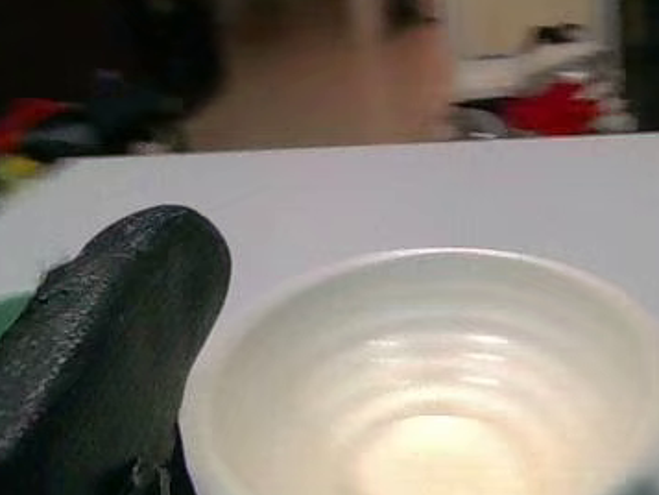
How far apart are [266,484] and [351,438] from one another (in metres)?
0.045

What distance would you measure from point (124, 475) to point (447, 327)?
0.847ft

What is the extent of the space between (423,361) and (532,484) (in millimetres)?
71

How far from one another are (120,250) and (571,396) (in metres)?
0.238

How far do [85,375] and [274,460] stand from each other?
225 millimetres

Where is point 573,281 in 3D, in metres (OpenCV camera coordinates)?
(0.096, 0.014, 0.293)

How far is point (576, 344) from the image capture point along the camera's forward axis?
0.952 feet

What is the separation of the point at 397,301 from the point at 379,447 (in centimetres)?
6.3

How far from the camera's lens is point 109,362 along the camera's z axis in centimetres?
7.1

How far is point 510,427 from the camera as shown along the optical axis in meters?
0.289

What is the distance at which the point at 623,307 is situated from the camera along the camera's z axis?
27.2cm

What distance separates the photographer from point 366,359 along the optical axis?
0.323 m

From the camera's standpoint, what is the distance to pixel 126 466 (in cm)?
7.5

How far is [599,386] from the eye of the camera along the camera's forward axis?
27.5 cm

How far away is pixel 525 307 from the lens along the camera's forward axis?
310 millimetres

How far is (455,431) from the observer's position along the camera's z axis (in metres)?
0.297

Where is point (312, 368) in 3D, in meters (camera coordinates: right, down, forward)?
(-0.006, 0.049, 0.316)

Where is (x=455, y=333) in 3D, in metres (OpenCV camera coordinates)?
(0.053, 0.036, 0.321)
